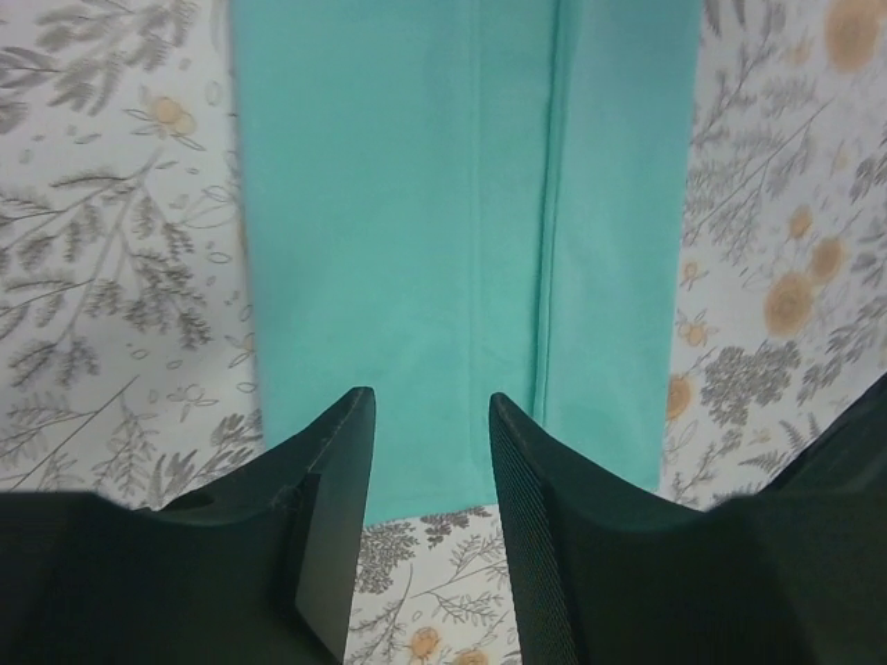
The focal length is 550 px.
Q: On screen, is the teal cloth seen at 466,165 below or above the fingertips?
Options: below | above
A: above
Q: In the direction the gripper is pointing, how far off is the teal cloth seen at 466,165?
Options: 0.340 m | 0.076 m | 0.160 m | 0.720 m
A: 0.160 m
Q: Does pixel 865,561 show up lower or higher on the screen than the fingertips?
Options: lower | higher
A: lower
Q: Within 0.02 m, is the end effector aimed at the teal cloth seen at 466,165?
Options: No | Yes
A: No
